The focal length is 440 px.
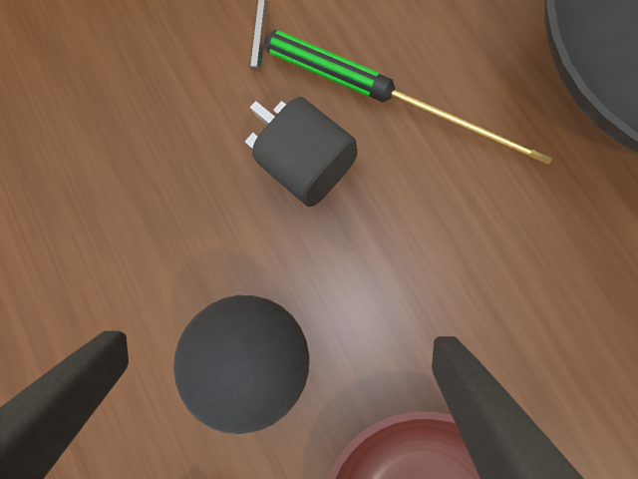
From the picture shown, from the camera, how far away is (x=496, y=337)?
202 mm

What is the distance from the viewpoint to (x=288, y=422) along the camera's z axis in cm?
20.9

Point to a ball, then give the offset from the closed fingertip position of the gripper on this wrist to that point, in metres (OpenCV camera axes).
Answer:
[241, 364], offset (-0.017, 0.012, 0.027)

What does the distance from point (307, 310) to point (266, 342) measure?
5.2 centimetres

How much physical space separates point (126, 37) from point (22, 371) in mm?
194

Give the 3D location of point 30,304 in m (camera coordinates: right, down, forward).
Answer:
(-0.156, 0.035, 0.236)

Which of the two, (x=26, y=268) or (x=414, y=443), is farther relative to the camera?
(x=26, y=268)

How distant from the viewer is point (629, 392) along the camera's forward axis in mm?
192

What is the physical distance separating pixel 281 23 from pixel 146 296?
166 millimetres

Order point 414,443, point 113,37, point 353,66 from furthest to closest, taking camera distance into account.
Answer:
point 113,37 → point 353,66 → point 414,443

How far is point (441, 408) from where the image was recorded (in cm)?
20.1

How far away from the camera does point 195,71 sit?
0.245m

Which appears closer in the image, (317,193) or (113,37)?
(317,193)

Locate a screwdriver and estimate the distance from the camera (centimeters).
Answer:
(370,83), 21.7 centimeters

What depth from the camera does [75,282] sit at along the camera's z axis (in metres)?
0.235

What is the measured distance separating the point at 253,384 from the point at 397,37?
0.188 metres

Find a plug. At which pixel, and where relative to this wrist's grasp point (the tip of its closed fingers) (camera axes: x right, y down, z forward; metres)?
(302, 149), offset (0.004, -0.074, 0.060)

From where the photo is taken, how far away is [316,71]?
0.744 feet

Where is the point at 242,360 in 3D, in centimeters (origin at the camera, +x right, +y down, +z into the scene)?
(-2.8, 4.4, 16.1)

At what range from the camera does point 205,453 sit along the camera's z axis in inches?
8.32
